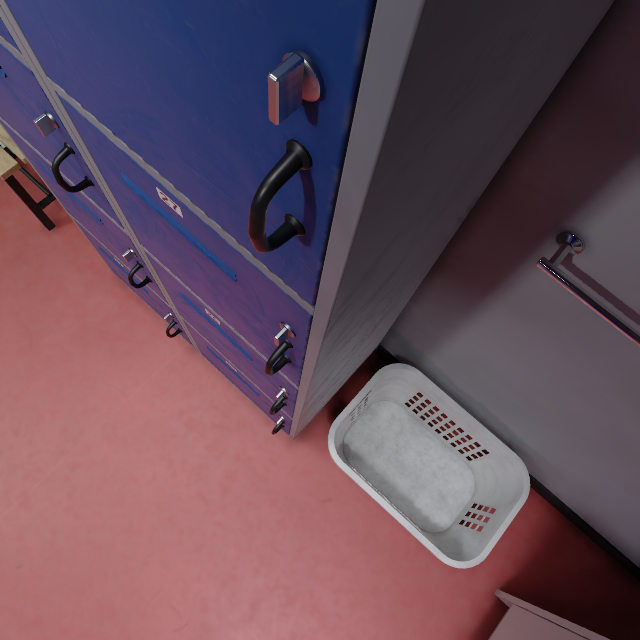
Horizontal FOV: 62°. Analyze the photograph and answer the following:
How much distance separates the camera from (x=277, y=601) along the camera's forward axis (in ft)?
5.499

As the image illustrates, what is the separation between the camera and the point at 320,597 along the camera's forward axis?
1.689m

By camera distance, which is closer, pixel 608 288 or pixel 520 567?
pixel 608 288

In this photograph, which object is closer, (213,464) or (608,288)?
(608,288)

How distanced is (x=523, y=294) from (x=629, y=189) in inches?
14.48

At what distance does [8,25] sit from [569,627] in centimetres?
159.3

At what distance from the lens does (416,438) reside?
1.864 meters

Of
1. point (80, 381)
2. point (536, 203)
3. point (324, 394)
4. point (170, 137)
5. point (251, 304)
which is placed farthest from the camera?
point (80, 381)

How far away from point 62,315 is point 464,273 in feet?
4.783

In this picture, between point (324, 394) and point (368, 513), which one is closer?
point (324, 394)

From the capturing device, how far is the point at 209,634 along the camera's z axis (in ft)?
5.361

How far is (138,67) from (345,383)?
1.585m

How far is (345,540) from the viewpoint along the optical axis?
5.731 ft

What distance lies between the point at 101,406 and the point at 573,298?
60.04 inches

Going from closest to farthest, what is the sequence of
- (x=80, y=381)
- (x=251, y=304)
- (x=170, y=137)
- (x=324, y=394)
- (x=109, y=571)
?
1. (x=170, y=137)
2. (x=251, y=304)
3. (x=324, y=394)
4. (x=109, y=571)
5. (x=80, y=381)

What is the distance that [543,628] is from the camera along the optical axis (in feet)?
4.498

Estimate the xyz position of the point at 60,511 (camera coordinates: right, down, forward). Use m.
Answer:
(-0.841, 0.620, 1.709)

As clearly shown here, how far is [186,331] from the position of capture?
1.612 metres

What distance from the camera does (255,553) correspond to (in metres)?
1.714

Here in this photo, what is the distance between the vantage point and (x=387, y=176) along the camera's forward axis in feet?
1.025

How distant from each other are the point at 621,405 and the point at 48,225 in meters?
1.940

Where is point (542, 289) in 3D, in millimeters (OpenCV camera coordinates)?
(427, -58, 1012)

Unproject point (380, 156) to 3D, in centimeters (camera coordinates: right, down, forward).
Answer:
(3.1, -8.4, 27.2)
